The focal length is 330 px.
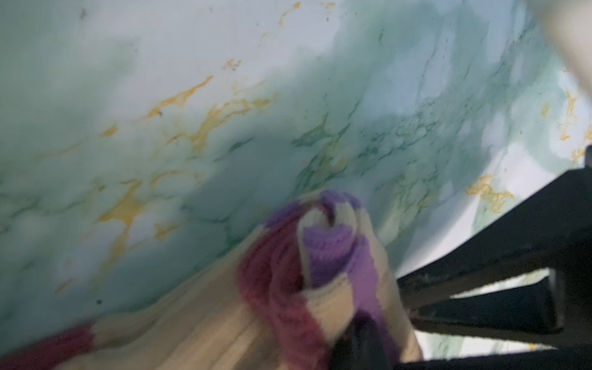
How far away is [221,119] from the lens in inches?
3.89

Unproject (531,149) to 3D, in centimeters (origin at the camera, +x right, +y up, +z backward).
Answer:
(13.3, 1.8, -16.7)

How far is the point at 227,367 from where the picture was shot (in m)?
0.098

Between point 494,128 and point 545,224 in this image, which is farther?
point 494,128

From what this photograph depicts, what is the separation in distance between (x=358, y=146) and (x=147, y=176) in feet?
0.218

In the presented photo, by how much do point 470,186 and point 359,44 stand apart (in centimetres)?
8.6

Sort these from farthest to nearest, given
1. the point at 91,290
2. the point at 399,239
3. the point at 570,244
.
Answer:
the point at 399,239 → the point at 91,290 → the point at 570,244

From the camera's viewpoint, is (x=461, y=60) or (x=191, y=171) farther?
(x=461, y=60)

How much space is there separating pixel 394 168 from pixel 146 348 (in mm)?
93

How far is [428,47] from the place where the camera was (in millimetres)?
126

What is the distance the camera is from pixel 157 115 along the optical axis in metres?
0.093

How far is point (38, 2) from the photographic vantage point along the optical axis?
0.080 m

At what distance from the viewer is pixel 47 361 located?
9.0 cm

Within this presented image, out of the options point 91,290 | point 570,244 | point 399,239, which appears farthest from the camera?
point 399,239

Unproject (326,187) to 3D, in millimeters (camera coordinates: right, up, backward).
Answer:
(12, 0, -117)

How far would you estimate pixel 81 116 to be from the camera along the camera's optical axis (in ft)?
0.285

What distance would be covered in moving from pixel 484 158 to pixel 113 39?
152 millimetres

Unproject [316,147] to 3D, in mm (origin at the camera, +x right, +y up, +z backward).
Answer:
(8, 12, -112)

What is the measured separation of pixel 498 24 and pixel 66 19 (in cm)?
16.6

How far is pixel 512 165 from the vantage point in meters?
0.160

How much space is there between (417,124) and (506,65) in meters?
0.068

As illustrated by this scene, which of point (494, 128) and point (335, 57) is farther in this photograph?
point (494, 128)

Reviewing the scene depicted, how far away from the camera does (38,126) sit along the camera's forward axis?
8.4 centimetres
